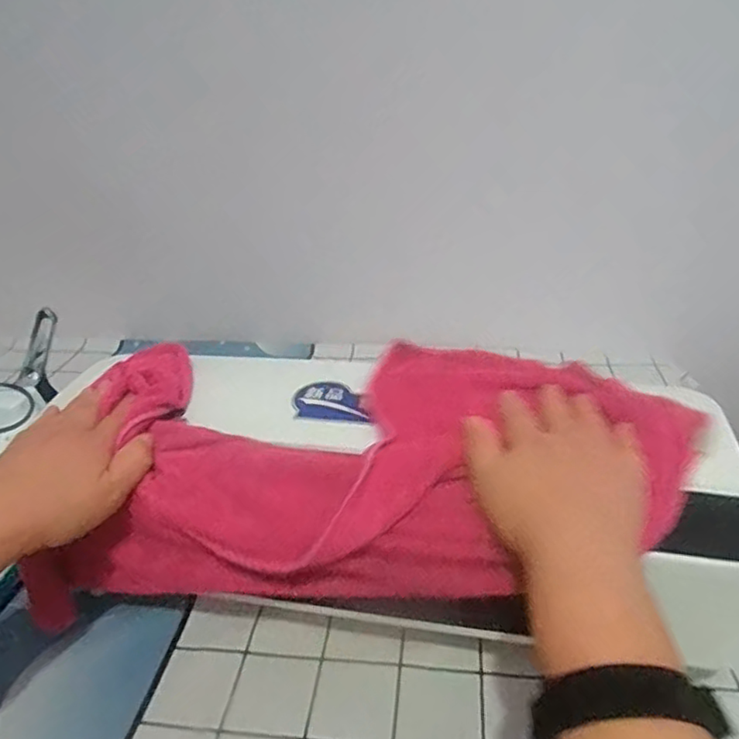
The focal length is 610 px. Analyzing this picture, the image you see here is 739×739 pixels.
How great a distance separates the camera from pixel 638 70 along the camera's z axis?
0.951 metres

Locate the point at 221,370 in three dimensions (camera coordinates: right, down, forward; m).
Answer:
(-0.141, 0.001, 0.583)

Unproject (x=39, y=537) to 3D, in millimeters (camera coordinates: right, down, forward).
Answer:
(-203, 103, 376)

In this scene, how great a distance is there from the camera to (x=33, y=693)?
44.0cm

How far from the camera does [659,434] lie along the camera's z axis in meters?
0.422

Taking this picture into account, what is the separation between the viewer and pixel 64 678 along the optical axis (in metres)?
0.450

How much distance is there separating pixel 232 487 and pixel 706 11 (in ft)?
3.126

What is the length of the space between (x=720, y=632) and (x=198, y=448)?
0.360 m

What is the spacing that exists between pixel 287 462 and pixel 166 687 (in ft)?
0.635

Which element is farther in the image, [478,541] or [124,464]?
[124,464]

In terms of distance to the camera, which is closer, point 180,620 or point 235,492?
point 235,492

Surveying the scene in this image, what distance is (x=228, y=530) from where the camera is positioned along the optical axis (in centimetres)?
39.9

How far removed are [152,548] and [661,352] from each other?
1.086m

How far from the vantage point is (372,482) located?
1.267 feet

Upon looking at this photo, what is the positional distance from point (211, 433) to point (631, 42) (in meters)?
0.887

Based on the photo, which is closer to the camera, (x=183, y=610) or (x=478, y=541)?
(x=478, y=541)

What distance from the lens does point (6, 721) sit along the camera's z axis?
423mm

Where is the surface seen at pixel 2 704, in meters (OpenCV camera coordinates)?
(-0.259, 0.237, 0.433)

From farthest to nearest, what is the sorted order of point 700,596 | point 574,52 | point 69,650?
point 574,52 > point 69,650 > point 700,596

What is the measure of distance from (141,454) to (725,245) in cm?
114.4

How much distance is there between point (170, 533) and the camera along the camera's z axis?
1.362 ft

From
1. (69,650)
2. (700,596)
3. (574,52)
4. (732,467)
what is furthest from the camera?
(574,52)

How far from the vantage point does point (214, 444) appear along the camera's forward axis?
0.436 metres
